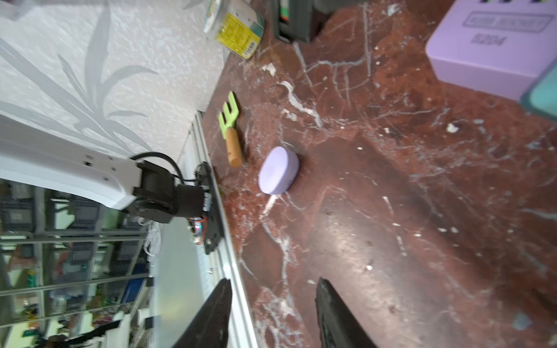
Aligning the claw with the purple power strip in the tool frame takes 12.1 centimetres right and 10.0 centimetres up.
In the gripper's forward direction, the gap from the tips to the purple power strip measures 6.5 centimetres.
